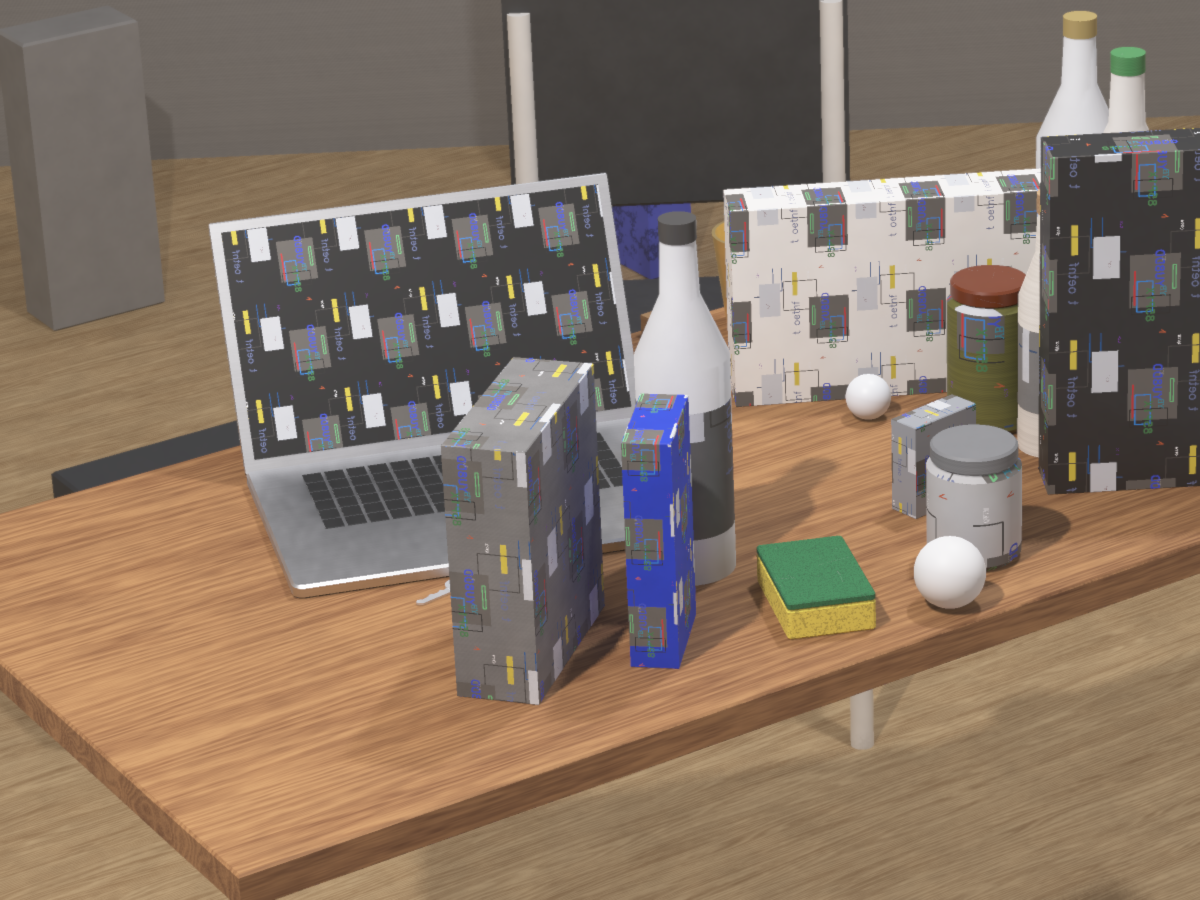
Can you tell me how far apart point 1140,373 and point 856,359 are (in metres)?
0.314

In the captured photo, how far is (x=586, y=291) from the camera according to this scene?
10.743ft

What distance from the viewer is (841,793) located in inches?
173.89

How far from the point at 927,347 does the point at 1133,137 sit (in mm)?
348

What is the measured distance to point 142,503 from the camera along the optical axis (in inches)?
125.38

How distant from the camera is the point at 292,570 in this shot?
302.6 cm

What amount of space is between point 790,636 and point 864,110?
370.6 cm

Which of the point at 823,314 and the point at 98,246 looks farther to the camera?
the point at 98,246

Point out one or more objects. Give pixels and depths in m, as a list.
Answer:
- ball (949, 572): 2.908 m
- jar (985, 342): 3.195 m

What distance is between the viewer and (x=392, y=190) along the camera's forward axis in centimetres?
635.5

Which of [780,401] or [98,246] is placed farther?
[98,246]

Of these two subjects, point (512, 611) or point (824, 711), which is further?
point (824, 711)

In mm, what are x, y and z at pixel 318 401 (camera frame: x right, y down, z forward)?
(-243, -42, 3221)

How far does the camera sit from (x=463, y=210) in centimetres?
325.7

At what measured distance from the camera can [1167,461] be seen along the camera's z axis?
122.68 inches

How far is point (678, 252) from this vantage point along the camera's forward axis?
9.529ft

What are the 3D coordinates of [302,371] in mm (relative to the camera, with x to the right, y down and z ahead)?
(-257, -68, 3220)

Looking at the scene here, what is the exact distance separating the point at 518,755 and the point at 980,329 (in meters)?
0.669
